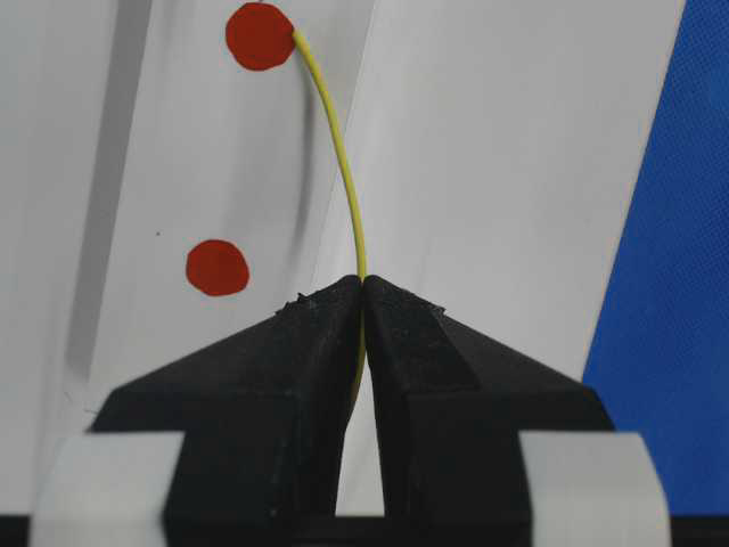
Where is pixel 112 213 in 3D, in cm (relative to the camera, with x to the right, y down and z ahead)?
(-6.5, -1.5, 19.6)

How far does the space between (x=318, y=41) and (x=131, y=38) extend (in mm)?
49

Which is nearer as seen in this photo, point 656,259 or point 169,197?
point 169,197

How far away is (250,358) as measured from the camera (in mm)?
90

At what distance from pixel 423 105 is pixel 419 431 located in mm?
144

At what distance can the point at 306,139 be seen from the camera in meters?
0.184

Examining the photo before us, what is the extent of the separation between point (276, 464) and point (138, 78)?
0.480ft

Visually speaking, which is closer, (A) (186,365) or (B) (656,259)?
(A) (186,365)

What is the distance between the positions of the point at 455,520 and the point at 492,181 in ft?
0.505

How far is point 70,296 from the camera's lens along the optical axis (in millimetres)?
203

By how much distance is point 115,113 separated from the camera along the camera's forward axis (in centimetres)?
19.1

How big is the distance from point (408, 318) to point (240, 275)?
0.259ft

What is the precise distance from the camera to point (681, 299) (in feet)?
0.730

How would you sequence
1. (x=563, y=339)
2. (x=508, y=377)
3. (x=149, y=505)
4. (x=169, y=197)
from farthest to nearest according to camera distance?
(x=563, y=339) → (x=169, y=197) → (x=508, y=377) → (x=149, y=505)

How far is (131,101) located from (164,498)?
0.146 meters

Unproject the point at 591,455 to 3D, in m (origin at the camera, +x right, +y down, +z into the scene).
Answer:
(0.022, 0.017, 0.067)

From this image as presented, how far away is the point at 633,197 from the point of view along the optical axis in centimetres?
21.6

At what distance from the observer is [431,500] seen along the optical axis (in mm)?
64

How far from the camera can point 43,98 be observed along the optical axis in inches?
7.50

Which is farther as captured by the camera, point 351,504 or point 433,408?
point 351,504

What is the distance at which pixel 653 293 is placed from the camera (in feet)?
0.726

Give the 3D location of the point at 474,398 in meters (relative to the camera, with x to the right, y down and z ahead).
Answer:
(0.013, 0.014, 0.076)

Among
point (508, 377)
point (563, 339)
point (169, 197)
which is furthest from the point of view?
point (563, 339)
